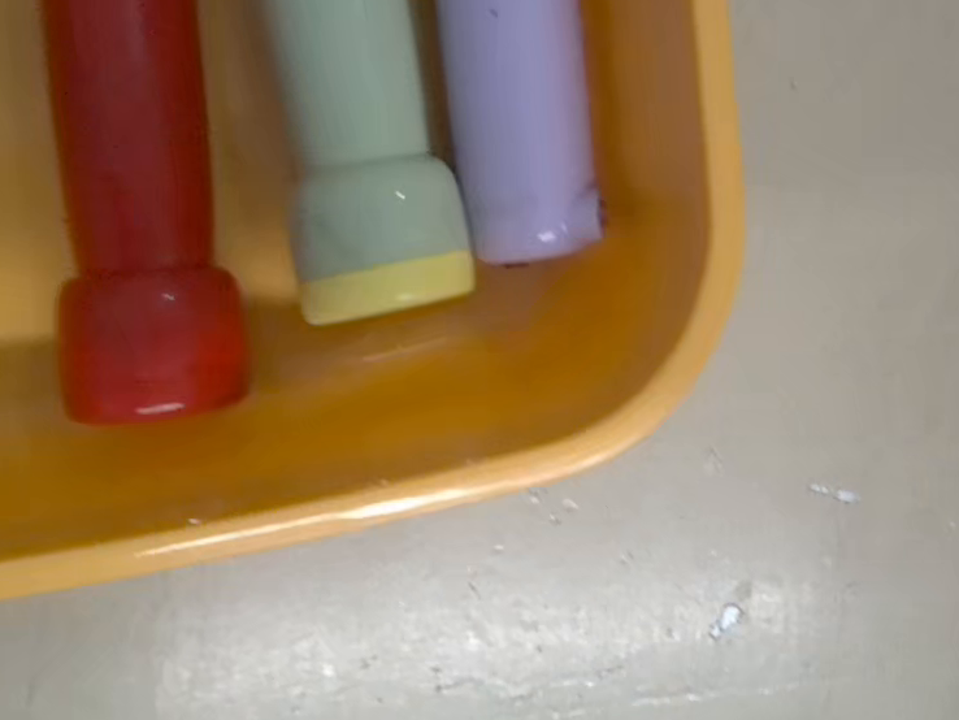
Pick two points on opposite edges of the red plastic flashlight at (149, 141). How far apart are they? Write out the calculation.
Physical size: about 3.4 cm
Edge pixels: (58, 149), (207, 136)
Apparent size = sqrt((207 - 58)^2 + (149 - 136)^2) = 150 px
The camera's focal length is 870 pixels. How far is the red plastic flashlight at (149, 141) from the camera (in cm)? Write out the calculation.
Distance = focal length * physical size / apparent size = 870 * 3.4 / 150 = 19.7 cm
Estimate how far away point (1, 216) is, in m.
0.24
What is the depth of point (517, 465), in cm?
19.2
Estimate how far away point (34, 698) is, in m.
0.25
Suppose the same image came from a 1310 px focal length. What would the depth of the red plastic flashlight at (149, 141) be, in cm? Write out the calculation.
Distance = focal length * physical size / apparent size = 1310 * 3.4 / 150 = 29.7 cm
